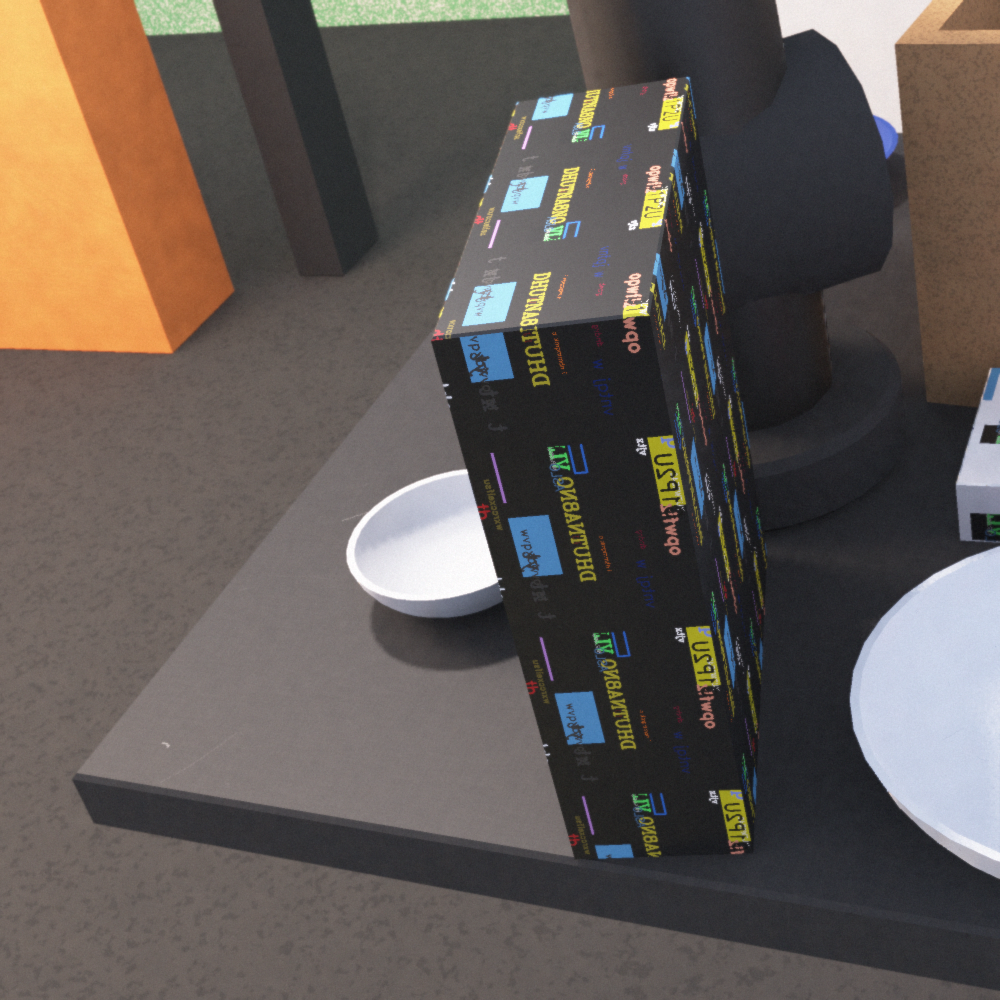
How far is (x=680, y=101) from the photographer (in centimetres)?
57.0

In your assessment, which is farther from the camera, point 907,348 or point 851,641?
point 907,348

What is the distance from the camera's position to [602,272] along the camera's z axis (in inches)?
18.93

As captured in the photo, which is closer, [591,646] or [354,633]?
[591,646]

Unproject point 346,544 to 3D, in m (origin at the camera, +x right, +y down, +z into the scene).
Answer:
(-0.070, 0.020, 0.778)

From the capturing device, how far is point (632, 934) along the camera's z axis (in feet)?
5.300

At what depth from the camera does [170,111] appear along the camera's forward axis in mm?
2785

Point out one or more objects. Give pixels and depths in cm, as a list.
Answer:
- box (615,467): 48.7 cm

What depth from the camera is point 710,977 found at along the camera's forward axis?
1555 mm

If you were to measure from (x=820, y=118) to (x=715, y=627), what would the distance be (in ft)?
0.753

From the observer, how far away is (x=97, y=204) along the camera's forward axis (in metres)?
2.694

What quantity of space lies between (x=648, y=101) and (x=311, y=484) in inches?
12.43

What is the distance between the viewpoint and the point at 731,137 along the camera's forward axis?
649 mm

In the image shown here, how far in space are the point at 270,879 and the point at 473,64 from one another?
7.576ft

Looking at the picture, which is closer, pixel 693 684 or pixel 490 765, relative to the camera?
pixel 693 684

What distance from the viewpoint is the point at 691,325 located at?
0.537 m

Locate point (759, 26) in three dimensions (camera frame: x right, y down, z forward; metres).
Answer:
(0.098, -0.179, 0.641)

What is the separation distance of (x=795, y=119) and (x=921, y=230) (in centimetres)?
9.9
